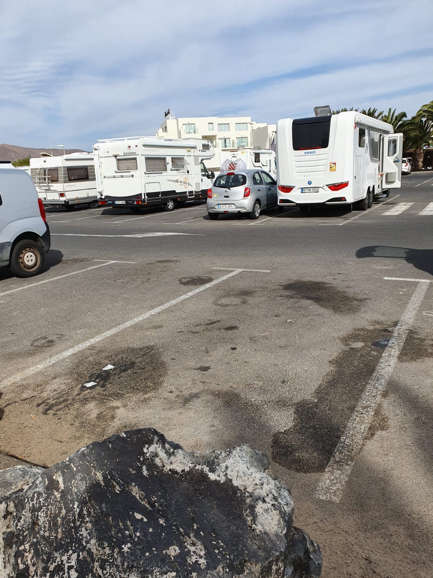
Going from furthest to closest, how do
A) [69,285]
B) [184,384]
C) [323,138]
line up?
[323,138] → [69,285] → [184,384]

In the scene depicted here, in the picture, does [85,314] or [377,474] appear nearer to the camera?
[377,474]

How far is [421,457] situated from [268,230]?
1215 centimetres

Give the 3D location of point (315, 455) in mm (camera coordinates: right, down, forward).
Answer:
(679, 1148, 3473)

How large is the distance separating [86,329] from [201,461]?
450 centimetres

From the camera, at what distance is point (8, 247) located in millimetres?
9268

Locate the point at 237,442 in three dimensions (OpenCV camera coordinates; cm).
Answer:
(15, 111, 364)

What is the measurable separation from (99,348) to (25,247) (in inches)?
189

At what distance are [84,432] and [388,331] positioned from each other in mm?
3646

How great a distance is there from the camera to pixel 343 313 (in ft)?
21.6

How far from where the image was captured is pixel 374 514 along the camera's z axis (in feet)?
9.43

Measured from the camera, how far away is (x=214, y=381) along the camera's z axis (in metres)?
4.70

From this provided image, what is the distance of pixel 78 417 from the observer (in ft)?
13.5

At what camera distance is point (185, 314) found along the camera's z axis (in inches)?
270

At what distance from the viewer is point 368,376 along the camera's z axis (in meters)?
4.67

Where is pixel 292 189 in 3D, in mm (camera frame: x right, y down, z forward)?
(2582, -3382, 17129)

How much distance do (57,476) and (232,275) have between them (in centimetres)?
725

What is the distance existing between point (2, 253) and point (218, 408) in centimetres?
657

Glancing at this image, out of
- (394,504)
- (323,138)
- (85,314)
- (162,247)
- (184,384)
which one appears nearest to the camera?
(394,504)

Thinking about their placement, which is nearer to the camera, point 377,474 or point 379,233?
point 377,474

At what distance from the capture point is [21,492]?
6.61 feet

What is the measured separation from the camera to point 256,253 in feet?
36.9
